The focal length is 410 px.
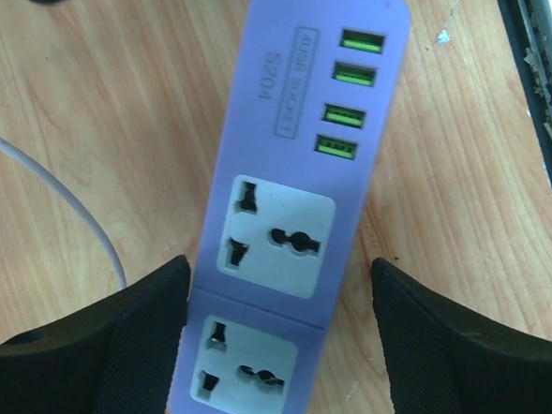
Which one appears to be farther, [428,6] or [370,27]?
[428,6]

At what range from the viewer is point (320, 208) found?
0.402 ft

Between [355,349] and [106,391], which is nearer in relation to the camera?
[106,391]

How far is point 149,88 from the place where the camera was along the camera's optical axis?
0.168 meters

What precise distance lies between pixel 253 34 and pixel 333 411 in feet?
0.475

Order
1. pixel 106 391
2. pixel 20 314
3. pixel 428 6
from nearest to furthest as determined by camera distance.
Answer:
1. pixel 106 391
2. pixel 428 6
3. pixel 20 314

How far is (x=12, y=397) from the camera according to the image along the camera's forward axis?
55mm

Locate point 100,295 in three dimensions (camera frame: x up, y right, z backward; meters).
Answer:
(-0.041, -0.080, -0.185)

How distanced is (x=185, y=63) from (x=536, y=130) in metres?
0.132

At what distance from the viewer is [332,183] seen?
121mm

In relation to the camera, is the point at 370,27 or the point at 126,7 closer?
the point at 370,27

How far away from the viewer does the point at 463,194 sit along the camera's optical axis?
0.465 ft

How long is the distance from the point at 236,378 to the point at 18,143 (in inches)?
5.76

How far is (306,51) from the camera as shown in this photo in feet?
0.389

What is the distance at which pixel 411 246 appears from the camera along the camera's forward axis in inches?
5.83

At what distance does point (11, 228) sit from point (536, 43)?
0.759 ft

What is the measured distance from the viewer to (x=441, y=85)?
0.139m

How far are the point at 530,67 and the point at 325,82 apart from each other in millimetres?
74

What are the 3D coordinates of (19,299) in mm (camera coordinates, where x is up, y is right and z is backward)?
(-45, -126, -198)

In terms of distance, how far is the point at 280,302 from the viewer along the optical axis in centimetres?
12.9

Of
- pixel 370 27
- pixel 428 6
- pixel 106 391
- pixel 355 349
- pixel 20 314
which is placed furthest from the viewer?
pixel 20 314

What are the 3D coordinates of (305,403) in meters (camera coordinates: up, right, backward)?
(-0.065, 0.010, -0.132)

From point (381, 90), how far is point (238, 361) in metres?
0.097
